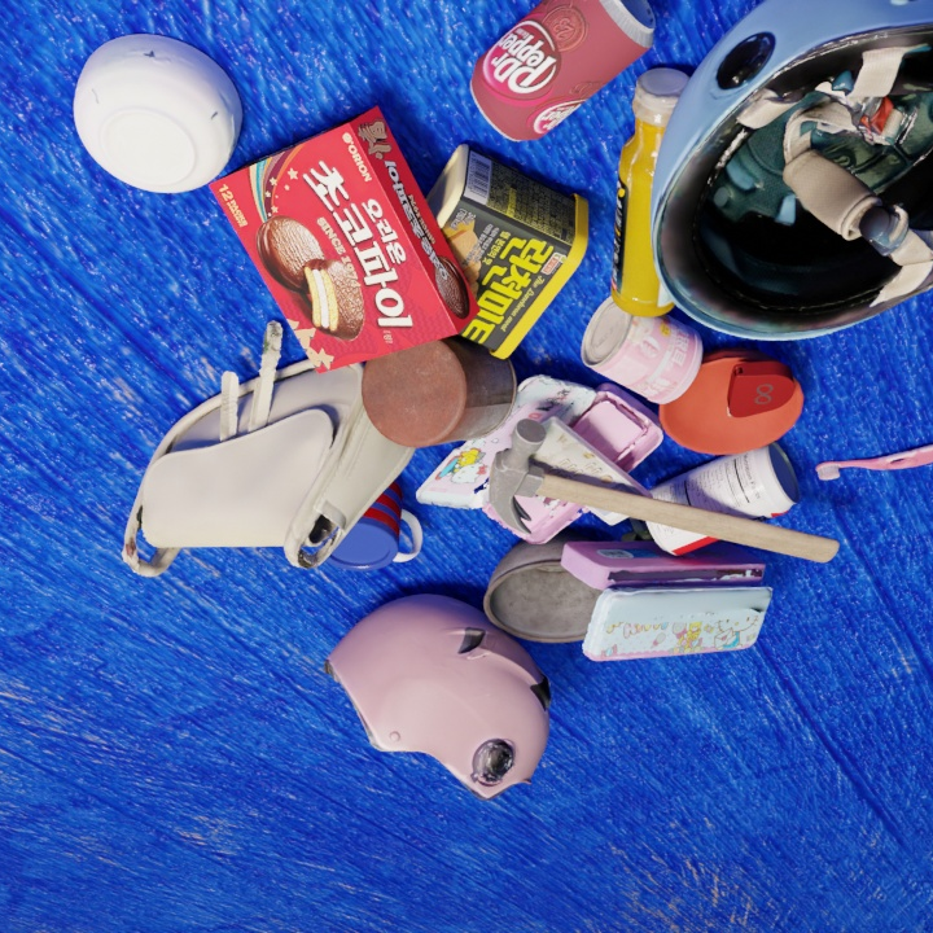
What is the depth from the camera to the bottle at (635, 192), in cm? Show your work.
Edges: (657, 67), (640, 315)
True size parallel to the image plane ≈ 17.7 cm
Size in pixels = √((657 - 640)² + (315 - 67)²) = 249 px
Focal length ≈ 1190 px
Distance = focal length · true size / size in pixels = 1190 · 17.7 / 249 = 84.6 cm
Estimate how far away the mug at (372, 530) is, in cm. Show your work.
Edges: (398, 485), (328, 564)
True size parallel to the image plane ≈ 9.9 cm
Size in pixels = √((398 - 328)² + (564 - 485)²) = 106 px
Distance = focal length · true size / size in pixels = 1190 · 9.9 / 106 = 111.1 cm
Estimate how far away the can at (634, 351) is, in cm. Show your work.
Edges: (588, 322), (695, 378)
True size parallel to the image plane ≈ 9.6 cm
Size in pixels = √((695 - 588)² + (378 - 322)²) = 121 px
Distance = focal length · true size / size in pixels = 1190 · 9.6 / 121 = 94.4 cm
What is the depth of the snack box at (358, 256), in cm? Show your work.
Edges: (296, 143), (402, 350)
True size parallel to the image plane ≈ 16.1 cm
Size in pixels = √((402 - 296)² + (350 - 143)²) = 233 px
Distance = focal length · true size / size in pixels = 1190 · 16.1 / 233 = 82.2 cm
